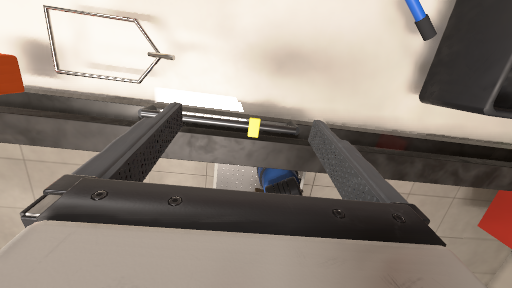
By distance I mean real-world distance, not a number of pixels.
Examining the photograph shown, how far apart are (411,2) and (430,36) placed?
7.1 cm

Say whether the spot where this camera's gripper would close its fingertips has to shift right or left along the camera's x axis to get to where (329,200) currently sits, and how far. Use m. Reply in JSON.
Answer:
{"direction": "right", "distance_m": 0.037}

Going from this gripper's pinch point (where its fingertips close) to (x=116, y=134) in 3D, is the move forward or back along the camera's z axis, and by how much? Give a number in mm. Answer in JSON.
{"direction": "forward", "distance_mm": 182}

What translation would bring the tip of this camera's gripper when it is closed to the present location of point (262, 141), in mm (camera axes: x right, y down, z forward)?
(20, 16, 203)

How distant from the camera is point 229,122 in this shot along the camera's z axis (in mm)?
375

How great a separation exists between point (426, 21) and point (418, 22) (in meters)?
0.011

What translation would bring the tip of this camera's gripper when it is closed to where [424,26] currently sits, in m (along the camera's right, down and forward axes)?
(0.307, -0.188, 0.159)

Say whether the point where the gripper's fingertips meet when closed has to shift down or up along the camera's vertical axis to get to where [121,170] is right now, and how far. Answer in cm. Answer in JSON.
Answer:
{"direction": "down", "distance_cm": 3.4}

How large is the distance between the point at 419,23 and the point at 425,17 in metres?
0.011

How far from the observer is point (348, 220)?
7.4 cm

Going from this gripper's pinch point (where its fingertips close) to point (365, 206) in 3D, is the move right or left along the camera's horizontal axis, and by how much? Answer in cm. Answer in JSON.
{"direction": "right", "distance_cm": 5.1}

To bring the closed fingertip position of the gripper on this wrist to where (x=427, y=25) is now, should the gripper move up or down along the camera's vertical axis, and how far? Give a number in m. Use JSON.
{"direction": "up", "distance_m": 0.188}

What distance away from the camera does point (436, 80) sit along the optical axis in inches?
15.20

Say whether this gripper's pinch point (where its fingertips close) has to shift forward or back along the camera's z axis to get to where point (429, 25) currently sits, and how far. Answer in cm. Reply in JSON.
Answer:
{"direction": "forward", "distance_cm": 15.7}

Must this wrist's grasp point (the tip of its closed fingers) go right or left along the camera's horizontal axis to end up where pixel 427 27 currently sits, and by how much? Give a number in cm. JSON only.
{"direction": "right", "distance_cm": 31.2}

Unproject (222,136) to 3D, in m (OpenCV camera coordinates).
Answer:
(-0.065, -0.015, 0.402)

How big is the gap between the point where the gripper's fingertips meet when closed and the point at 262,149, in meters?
0.212

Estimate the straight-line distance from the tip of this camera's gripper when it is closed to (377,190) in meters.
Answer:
0.129

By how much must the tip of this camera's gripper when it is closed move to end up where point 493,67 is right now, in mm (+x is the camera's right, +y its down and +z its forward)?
(353, -90, 93)

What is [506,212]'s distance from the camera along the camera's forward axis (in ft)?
4.008
